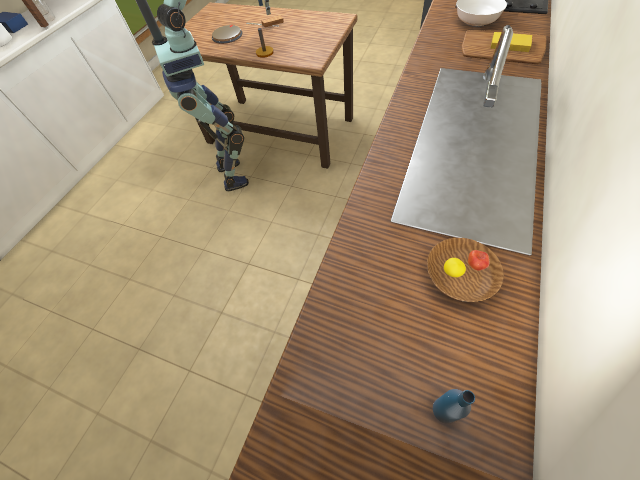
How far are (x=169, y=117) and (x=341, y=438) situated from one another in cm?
325.9

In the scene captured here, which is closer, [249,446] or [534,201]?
[249,446]

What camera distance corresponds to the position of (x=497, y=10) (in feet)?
6.201

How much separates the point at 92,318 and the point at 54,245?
0.773 m

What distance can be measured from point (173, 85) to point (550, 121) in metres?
1.887

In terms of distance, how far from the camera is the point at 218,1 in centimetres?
439.0

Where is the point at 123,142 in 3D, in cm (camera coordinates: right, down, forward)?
(-179.2, -88.9, 306.0)

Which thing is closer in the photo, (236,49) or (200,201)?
(236,49)

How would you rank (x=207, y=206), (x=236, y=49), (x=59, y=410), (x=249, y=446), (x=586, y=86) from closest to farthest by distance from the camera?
(x=249, y=446)
(x=586, y=86)
(x=59, y=410)
(x=236, y=49)
(x=207, y=206)

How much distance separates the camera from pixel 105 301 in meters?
2.170

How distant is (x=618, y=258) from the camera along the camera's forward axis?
0.676m

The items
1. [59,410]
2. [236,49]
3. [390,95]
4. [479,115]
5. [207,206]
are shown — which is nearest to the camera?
[479,115]

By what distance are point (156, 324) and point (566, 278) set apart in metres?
2.063

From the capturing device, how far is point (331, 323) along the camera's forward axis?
39.90 inches

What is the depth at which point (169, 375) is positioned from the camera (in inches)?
73.87

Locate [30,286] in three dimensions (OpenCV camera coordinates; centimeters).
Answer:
(-197.0, 31.6, 228.4)

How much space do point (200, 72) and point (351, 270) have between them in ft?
11.281

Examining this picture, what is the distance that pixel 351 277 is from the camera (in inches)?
43.00

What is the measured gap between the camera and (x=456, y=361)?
0.924 metres

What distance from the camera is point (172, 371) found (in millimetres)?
1887

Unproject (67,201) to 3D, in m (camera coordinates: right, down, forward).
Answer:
(-2.035, -0.310, 2.703)

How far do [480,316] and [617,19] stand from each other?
3.163ft
